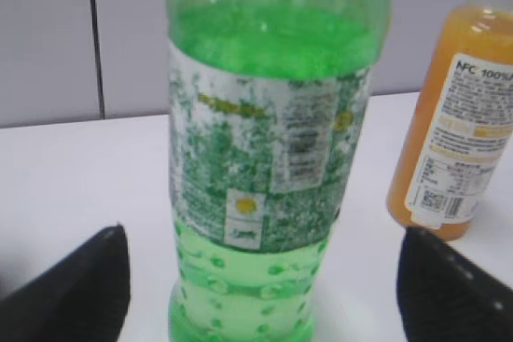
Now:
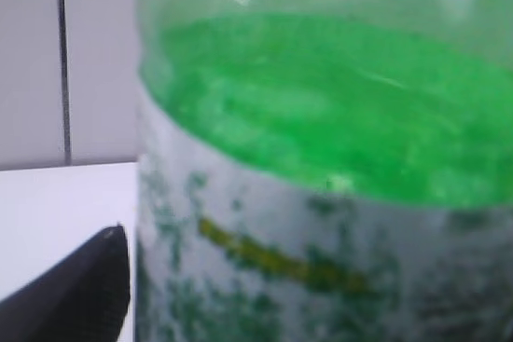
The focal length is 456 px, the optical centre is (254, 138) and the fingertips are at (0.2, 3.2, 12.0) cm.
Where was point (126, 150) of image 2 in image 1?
[144, 108]
